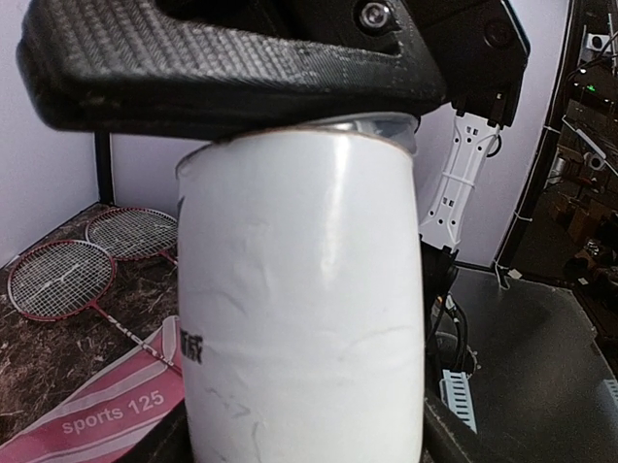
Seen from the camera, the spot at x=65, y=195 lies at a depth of 25 in.
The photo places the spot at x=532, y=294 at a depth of 25 in.
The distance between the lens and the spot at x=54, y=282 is 17 in.
